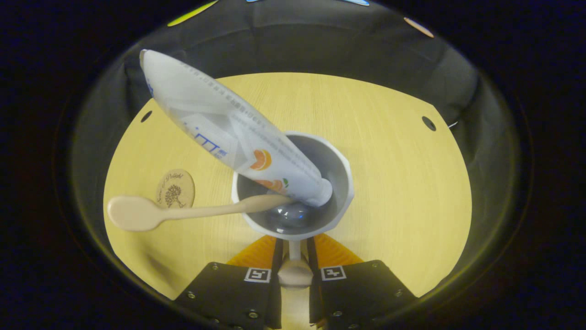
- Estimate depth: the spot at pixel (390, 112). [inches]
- 10.8in
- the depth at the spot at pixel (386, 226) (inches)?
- 6.5in
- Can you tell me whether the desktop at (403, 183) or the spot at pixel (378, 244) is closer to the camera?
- the spot at pixel (378, 244)
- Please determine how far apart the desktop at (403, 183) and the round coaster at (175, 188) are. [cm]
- 37.4cm
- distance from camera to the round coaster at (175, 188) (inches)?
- 7.0in
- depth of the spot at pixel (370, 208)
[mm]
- 180mm
